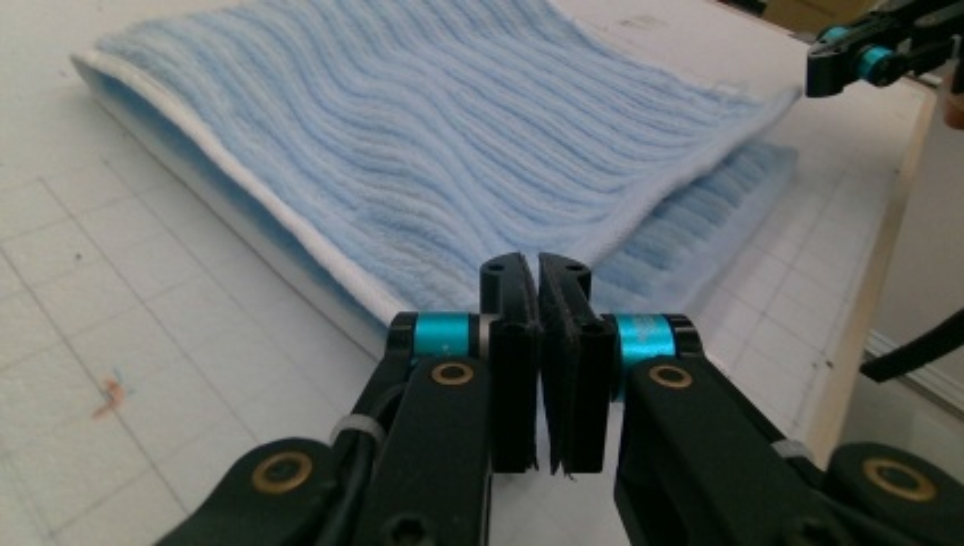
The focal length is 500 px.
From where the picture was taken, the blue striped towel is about 216 millimeters away.
